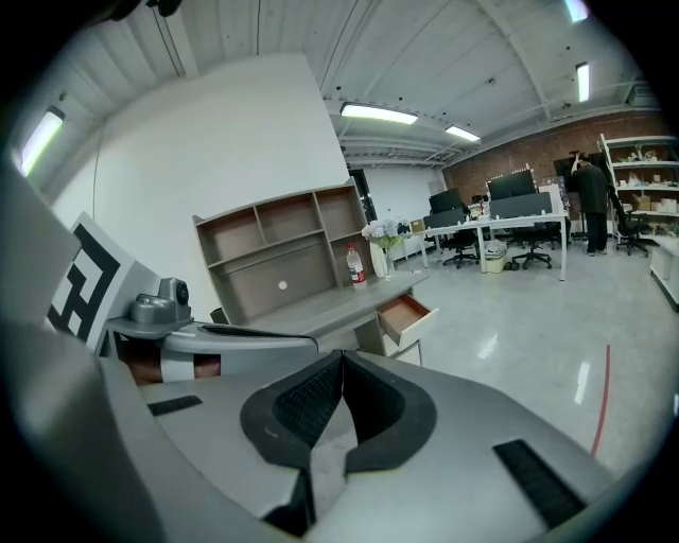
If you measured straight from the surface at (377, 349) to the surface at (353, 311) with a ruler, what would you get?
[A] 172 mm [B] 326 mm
B

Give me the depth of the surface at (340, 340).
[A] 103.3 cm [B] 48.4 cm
A

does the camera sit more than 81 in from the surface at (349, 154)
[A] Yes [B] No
A

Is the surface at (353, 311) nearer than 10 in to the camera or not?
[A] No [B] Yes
A

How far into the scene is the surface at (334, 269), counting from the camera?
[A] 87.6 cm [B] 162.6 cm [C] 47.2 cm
A

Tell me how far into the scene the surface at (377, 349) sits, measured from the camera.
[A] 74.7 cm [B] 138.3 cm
A

